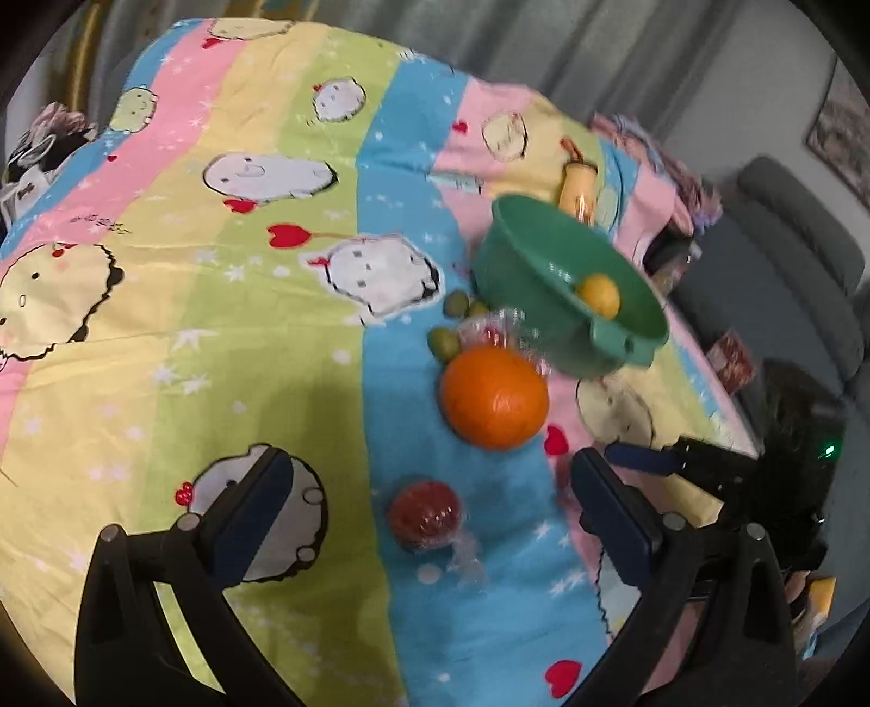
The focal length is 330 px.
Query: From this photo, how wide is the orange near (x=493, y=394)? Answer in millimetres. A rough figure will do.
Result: 63 mm
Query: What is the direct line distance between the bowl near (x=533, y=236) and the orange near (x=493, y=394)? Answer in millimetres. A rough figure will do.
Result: 250 mm
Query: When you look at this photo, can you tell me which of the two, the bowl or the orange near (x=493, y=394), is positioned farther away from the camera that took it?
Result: the bowl
